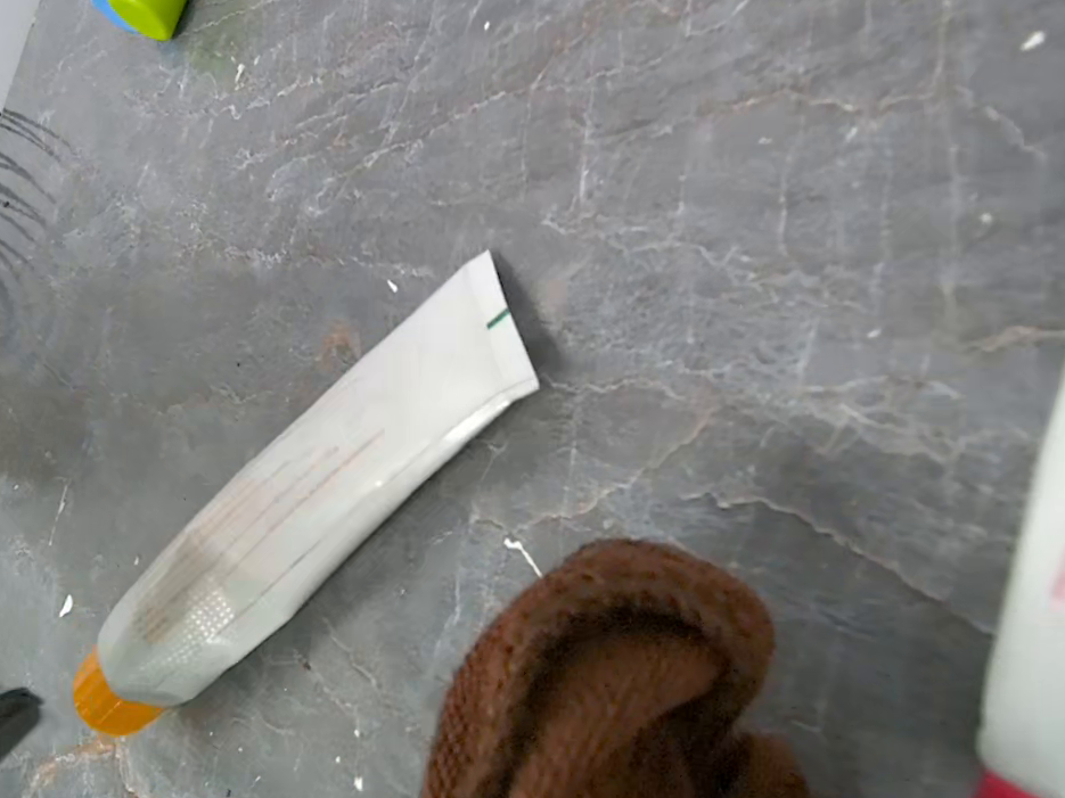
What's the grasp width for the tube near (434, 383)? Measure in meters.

0.037

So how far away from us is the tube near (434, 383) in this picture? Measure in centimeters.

18.7

